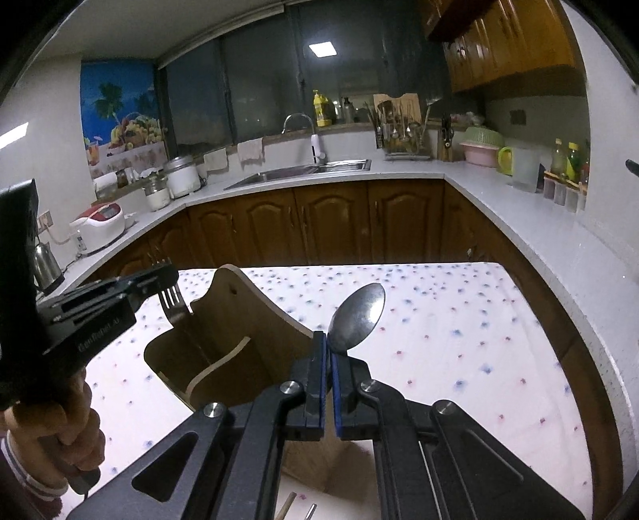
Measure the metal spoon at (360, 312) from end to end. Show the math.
Actual size ≈ 3.8 cm
Endpoints: (329, 347), (383, 288)
Apparent size = √((383 - 329)² + (347 - 288)²) = 80 px
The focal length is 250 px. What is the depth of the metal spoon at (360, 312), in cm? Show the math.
Distance = focal length · actual size / apparent size = 250 · 3.8 / 80 = 11.9 cm
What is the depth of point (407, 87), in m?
1.239
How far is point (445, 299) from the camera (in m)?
0.349
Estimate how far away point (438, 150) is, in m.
1.245
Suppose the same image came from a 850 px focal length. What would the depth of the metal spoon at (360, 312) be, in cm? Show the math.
Distance = focal length · actual size / apparent size = 850 · 3.8 / 80 = 40.4 cm
